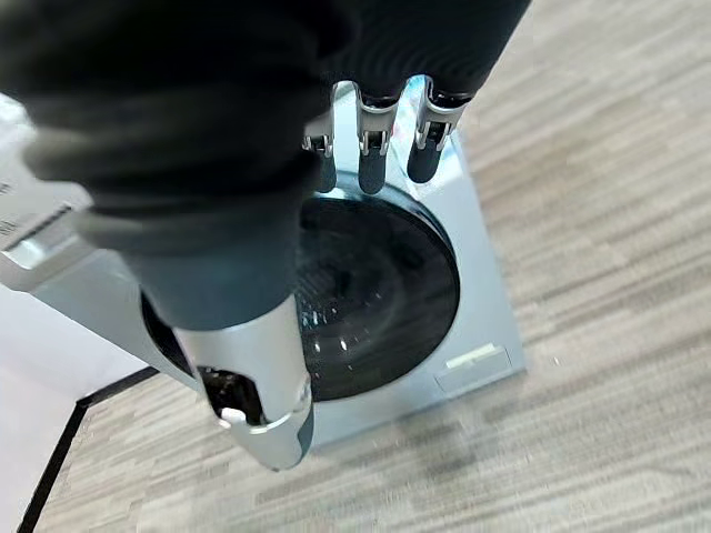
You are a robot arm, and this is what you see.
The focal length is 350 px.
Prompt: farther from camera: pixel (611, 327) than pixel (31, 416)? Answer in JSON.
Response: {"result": false}

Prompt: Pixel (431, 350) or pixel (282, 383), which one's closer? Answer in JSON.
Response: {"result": "pixel (282, 383)"}

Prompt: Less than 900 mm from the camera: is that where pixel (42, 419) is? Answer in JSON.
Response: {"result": false}

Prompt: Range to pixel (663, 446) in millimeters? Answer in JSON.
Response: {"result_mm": 553}

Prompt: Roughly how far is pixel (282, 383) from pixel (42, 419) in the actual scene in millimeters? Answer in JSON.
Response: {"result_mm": 1652}

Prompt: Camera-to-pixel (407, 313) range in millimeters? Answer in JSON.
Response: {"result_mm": 539}

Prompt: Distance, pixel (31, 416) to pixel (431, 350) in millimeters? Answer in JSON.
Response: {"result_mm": 1460}

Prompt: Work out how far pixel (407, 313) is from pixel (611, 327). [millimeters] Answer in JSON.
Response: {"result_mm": 486}

